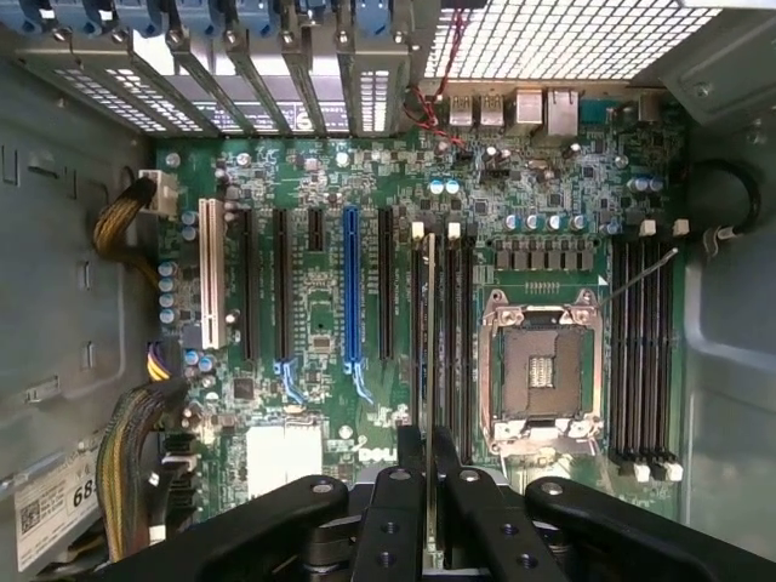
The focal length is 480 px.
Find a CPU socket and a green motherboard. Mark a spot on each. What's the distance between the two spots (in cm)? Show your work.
CPU socket: at (540, 365), depth: about 29.3 cm
Green motherboard: at (317, 182), depth: about 28.4 cm
Gap in the image plane: about 17.5 cm
Depth gap = 29.3 - 28.4 = 0.9 cm
Straight-line distance = sqrt(gap in the image plane^2 + depth gap^2) = sqrt(17.5^2 + 0.9^2) = 17.5 cm
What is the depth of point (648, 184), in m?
0.28
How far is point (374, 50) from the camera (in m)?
0.17
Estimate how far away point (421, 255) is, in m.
0.28
